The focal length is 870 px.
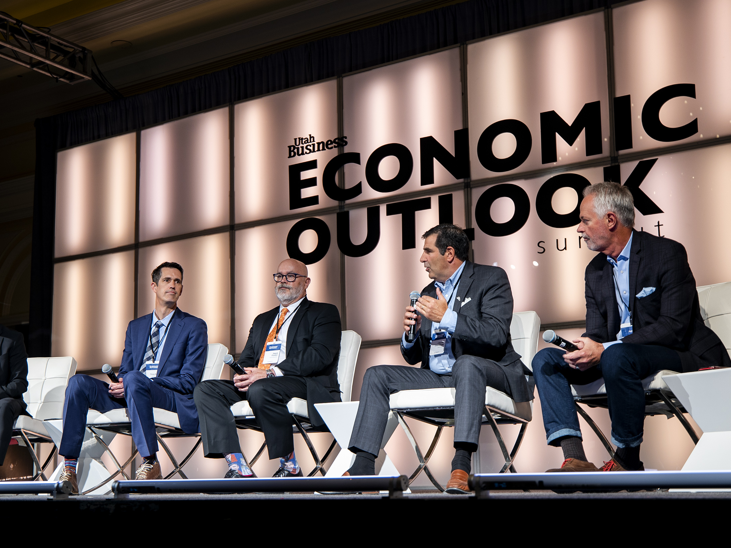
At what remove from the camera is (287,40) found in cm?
677

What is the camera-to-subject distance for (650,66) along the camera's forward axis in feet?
15.9

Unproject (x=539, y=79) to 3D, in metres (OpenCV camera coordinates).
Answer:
(1.03, -1.16, 5.20)

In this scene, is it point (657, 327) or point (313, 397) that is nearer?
point (657, 327)

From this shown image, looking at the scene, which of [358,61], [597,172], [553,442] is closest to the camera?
[553,442]

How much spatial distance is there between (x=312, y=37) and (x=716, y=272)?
356 centimetres

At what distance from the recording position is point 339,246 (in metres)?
5.80

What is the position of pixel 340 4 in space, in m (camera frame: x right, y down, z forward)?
(-0.19, -2.02, 6.50)

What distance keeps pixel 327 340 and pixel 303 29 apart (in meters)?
3.29

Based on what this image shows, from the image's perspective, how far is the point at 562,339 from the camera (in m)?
2.98

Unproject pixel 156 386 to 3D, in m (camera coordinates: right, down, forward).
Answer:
(-1.02, 0.55, 4.21)

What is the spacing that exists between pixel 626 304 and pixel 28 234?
21.4 feet

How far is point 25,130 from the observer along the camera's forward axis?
8237 mm

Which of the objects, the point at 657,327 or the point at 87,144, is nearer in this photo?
the point at 657,327

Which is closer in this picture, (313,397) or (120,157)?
(313,397)

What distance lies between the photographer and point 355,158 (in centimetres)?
581

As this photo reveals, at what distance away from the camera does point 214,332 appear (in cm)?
624

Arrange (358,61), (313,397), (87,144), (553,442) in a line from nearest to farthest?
(553,442) < (313,397) < (358,61) < (87,144)

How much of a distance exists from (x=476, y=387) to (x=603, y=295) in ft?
2.15

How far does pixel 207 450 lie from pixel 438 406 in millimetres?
1160

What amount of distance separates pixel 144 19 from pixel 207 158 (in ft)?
4.74

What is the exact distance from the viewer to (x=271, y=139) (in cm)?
620

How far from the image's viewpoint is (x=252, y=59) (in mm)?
6759
